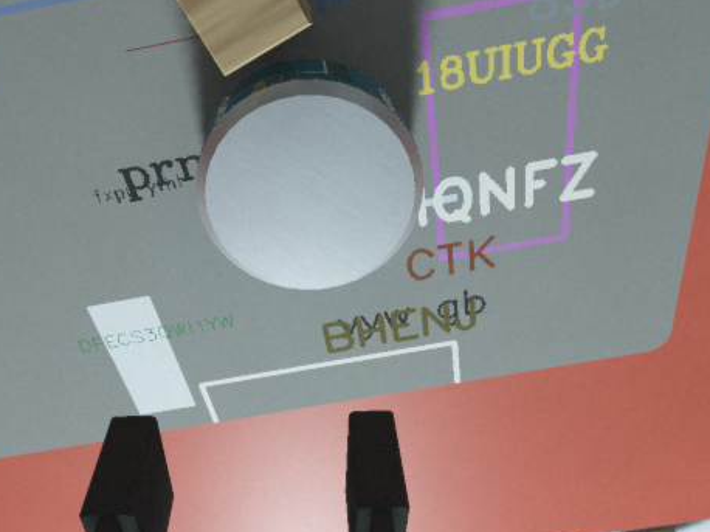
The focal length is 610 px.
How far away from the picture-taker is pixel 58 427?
0.320 m

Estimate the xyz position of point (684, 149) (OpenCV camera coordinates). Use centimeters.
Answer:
(13.9, -4.9, 26.7)

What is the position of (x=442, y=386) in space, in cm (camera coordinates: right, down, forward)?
(4.7, 6.6, 33.0)

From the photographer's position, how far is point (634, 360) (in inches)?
13.07

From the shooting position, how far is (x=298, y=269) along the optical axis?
0.239m

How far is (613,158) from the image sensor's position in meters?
0.266

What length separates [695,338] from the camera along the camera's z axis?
327mm

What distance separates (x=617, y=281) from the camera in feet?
0.988

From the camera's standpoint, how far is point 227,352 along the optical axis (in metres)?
0.303

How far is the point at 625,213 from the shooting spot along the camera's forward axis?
11.05 inches

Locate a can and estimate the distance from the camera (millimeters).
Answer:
(309, 176), 218 millimeters
